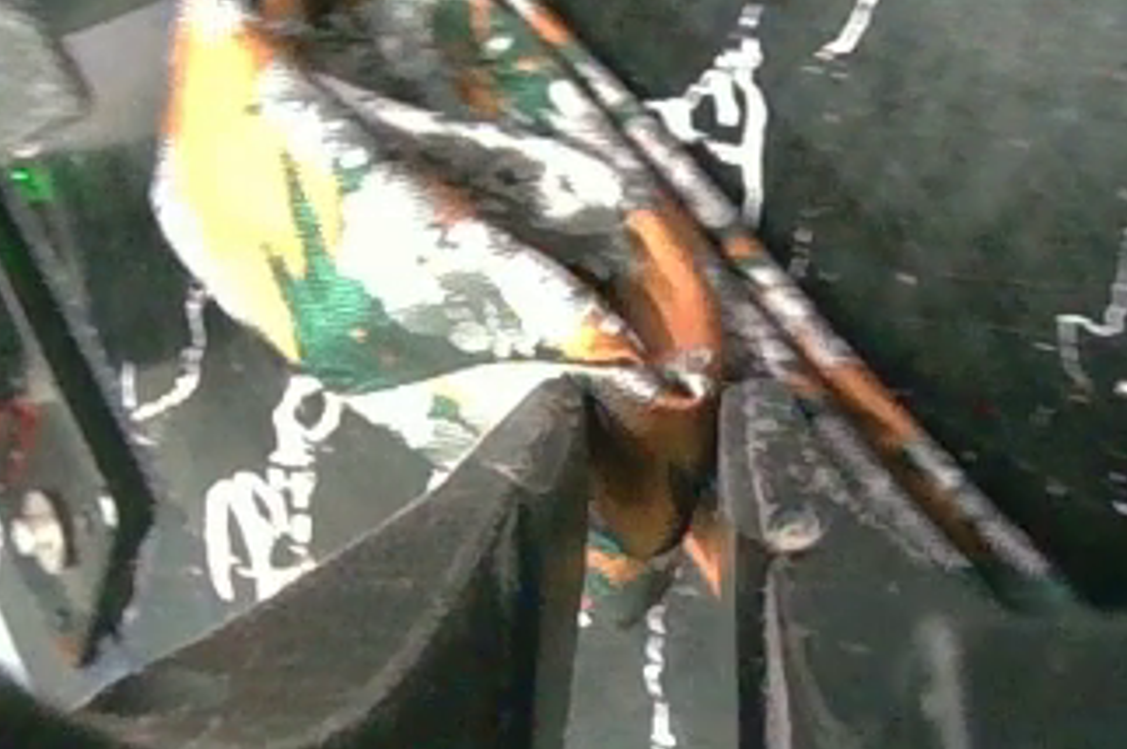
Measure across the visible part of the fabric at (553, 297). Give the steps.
True size ≈ 4.3 cm
Opposite edges: (408, 443), (688, 163)
Size in pixels = √((688 - 408)² + (443 - 163)²) = 396 px
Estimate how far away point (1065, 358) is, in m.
0.141
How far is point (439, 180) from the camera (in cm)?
15.4
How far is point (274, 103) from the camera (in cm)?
15.6
